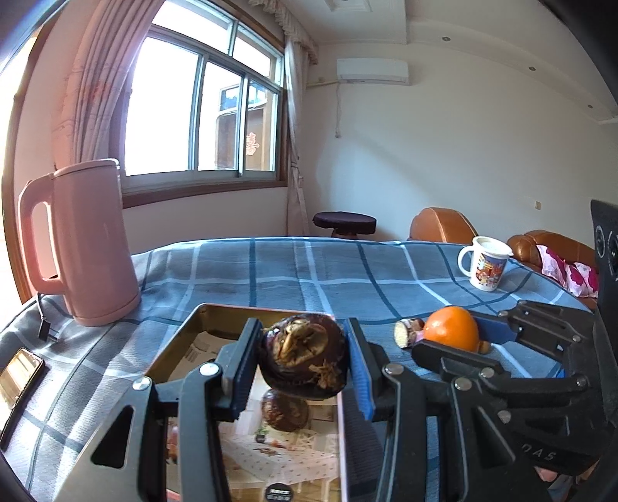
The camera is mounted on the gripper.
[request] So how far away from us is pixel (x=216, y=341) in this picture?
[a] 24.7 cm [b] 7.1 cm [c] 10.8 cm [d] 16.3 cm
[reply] [a] 24.7 cm
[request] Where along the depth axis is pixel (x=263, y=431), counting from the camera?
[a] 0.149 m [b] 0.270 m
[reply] [a] 0.149 m
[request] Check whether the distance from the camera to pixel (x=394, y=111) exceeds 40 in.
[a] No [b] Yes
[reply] [b] Yes
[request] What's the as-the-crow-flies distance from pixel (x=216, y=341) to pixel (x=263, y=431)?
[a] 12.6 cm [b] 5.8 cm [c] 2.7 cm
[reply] [a] 12.6 cm
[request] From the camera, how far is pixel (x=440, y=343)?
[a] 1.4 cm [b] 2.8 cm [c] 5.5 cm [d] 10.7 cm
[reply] [d] 10.7 cm
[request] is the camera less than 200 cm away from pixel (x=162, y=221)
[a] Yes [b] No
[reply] [a] Yes
